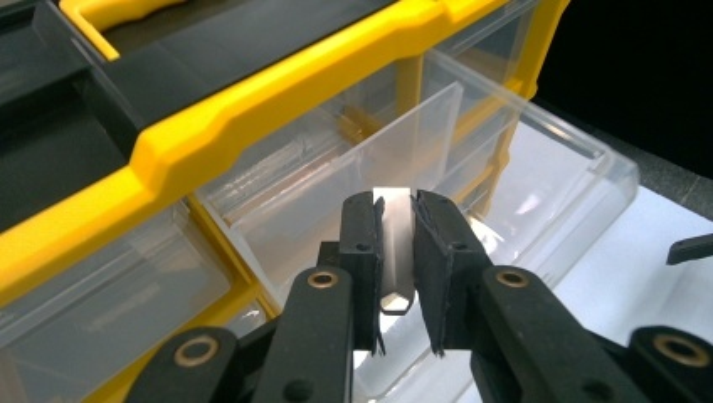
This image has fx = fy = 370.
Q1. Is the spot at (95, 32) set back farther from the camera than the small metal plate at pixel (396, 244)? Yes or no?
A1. yes

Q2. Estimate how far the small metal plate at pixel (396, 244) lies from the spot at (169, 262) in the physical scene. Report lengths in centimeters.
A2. 10.0 centimeters

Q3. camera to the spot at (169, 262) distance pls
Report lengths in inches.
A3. 5.7 inches

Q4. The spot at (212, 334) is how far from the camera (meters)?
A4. 0.060 meters

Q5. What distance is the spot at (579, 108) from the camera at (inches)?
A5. 48.4 inches

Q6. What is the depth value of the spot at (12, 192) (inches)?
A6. 4.4 inches

